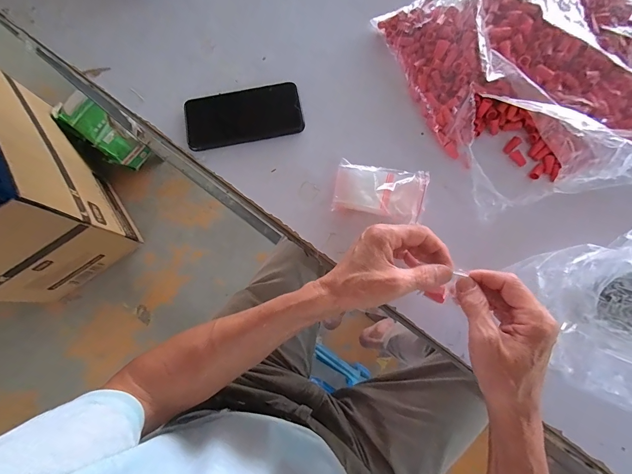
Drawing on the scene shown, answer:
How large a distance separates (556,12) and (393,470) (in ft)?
2.063

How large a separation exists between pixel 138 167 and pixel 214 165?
104.1 centimetres

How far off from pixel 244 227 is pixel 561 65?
990 mm

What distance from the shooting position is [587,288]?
34.6cm

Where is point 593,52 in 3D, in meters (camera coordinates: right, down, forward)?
(0.348, -0.231, 0.404)

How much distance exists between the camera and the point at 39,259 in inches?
36.60

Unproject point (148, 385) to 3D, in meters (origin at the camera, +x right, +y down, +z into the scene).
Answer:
(-0.168, 0.148, 0.322)

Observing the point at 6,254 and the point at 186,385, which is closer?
the point at 186,385

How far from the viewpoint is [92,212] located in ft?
3.277

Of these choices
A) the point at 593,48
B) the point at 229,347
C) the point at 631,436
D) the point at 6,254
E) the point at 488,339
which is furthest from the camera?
the point at 6,254

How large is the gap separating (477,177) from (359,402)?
0.384m

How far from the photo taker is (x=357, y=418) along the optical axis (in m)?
0.479

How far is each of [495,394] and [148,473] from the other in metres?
0.297

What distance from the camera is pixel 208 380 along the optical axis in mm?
339

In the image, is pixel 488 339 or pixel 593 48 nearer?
pixel 488 339

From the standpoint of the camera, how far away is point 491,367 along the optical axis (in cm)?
27.8

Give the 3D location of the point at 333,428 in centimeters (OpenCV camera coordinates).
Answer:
(2.5, 27.0, 45.5)

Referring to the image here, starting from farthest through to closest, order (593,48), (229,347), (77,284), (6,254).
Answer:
(77,284) → (6,254) → (593,48) → (229,347)

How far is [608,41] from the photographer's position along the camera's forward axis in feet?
1.327

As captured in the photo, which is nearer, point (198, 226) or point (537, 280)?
point (537, 280)

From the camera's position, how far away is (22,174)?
45.18 inches

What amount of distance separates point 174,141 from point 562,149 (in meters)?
0.504

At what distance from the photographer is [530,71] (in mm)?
403
